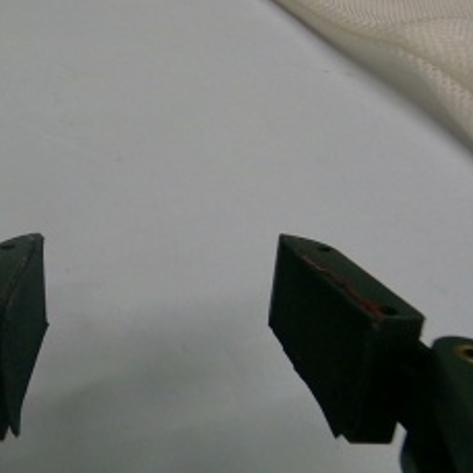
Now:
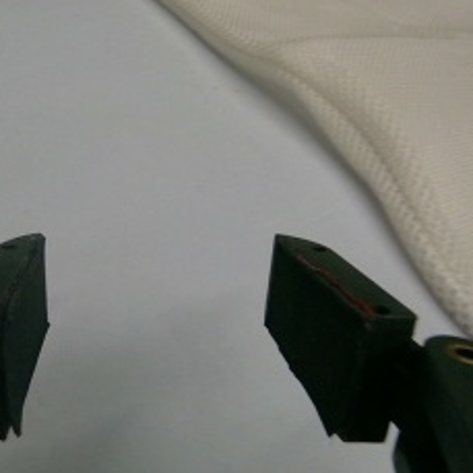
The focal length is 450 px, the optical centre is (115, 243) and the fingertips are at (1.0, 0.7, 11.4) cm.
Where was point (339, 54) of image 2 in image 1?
[472, 34]
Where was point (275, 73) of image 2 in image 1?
[395, 54]
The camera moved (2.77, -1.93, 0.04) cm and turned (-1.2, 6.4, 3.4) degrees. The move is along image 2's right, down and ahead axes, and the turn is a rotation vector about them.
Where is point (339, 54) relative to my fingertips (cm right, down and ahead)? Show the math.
Same point in image 1: (472, 34)
Lens distortion: small
Without the rotation = (472, 34) rotated by (1.2, -6.4, -3.4) degrees = (387, 21)
Parallax in x = 387 − 339 = 48 px
Pixels from centre = 387 − 115 = 272 px
Depth = (focal length × move right − pixels from centre × move ahead) / parallax = (450 × 2.77 − 272 × 0.04) / 48 = (1246.5 − 10.88) / 48 = 1235.62 / 48 = 25.7 cm
Right of the camera ≈ 12.9 cm
Down from the camera ≈ -11.0 cm
Offset = (right, down, depth) − fingertips = (12.9, -11.0, 25.7) − (1.0, 0.7, 11.4) = (11.9, -11.7, 14.3) cm
Between the fingers? no
